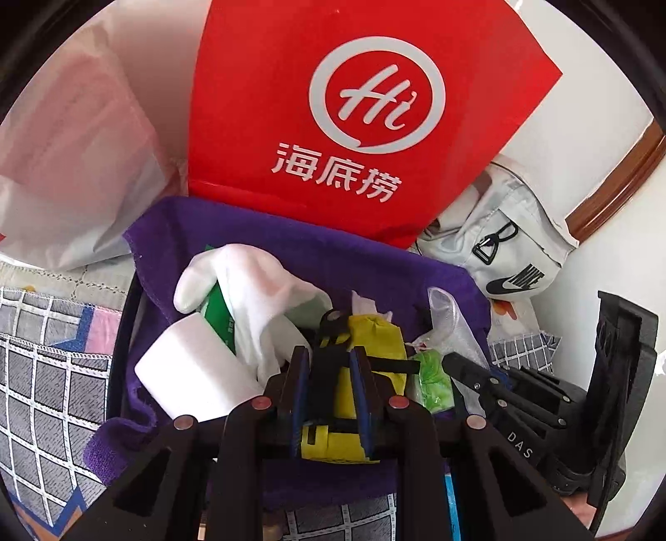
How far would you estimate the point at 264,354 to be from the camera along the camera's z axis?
0.127 metres

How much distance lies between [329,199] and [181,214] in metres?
0.119

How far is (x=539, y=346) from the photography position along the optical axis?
0.361 m

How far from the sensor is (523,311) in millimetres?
402

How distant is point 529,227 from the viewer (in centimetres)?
23.2

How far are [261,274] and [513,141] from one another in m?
0.383

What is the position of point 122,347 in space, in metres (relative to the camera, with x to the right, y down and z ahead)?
(-0.124, 0.035, 0.113)

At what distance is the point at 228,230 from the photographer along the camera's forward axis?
0.192 m

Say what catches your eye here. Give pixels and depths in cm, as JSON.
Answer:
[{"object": "white glove", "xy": [258, 291], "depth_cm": 12.5}, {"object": "green pack", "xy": [221, 316], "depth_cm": 17.1}, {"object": "purple towel", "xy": [375, 266], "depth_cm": 24.4}]

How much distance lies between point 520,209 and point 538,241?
0.072m

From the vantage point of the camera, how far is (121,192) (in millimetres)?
125

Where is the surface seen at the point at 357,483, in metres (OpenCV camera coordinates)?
(0.019, 0.128, 0.132)

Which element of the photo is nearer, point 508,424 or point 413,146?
point 508,424

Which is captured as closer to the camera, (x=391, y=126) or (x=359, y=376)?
(x=359, y=376)

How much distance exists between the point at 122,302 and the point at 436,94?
265 millimetres

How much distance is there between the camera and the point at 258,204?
0.638 feet

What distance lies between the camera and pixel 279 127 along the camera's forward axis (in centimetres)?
13.7

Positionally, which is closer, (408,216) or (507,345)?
(408,216)
